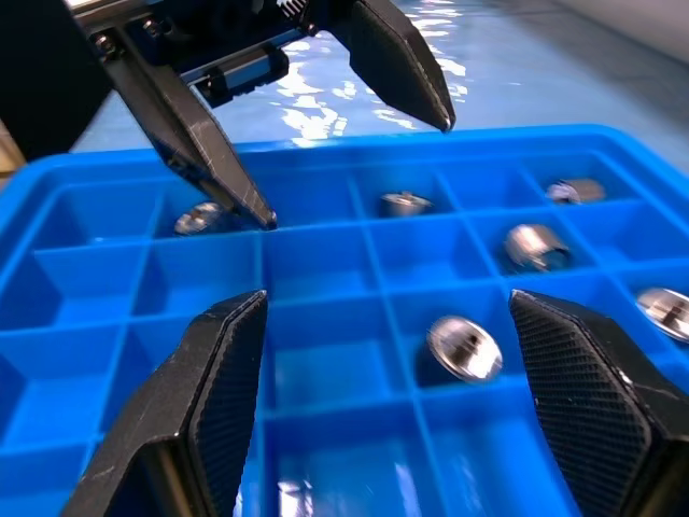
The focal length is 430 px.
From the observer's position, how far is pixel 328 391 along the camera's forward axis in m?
0.180

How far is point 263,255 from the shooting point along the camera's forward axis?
208 mm

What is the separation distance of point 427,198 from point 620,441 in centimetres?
20.4

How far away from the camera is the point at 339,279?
0.726ft

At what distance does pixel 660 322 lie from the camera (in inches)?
7.36

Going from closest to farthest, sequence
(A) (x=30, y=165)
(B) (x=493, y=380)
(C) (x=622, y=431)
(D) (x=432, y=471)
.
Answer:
(C) (x=622, y=431) < (D) (x=432, y=471) < (B) (x=493, y=380) < (A) (x=30, y=165)

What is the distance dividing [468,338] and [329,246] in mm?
80

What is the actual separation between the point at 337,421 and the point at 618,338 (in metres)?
0.103

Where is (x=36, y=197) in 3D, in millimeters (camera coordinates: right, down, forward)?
(-148, -31, 209)

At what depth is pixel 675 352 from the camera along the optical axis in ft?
0.535

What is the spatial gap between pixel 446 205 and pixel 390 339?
0.097 metres

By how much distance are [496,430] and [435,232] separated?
0.100m

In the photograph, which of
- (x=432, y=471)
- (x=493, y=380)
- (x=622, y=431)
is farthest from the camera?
(x=493, y=380)

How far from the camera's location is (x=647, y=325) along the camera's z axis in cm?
17.4

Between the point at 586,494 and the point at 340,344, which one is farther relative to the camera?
the point at 340,344

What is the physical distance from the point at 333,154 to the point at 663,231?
17.8 cm

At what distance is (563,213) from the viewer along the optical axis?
0.747ft

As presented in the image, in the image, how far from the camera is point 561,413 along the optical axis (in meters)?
0.081

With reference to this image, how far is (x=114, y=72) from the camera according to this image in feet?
0.411

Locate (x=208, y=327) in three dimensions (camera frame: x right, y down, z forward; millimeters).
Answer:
(-23, 13, 78)

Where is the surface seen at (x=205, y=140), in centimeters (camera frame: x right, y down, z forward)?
(-3.5, -3.2, 11.2)

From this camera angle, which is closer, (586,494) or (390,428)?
(586,494)

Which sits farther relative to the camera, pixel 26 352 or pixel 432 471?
pixel 26 352
